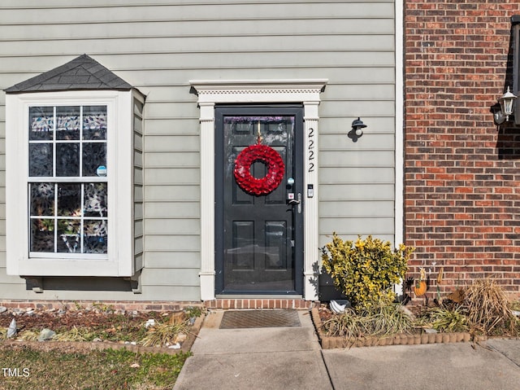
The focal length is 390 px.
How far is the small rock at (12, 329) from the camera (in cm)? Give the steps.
Endpoints: (13, 318), (11, 337)
True size ~ 17.9 cm
Size in pixels = sqrt((13 - 11)**2 + (337 - 318)**2) = 19 px
Depth = focal length * true size / size in pixels = 390 * 17.9 / 19 = 367.4 cm
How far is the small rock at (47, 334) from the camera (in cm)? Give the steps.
Endpoints: (37, 337), (55, 334)
True size ~ 16.2 cm
Size in pixels = sqrt((55 - 37)**2 + (337 - 334)**2) = 18 px
Depth = focal length * true size / size in pixels = 390 * 16.2 / 18 = 351.0 cm
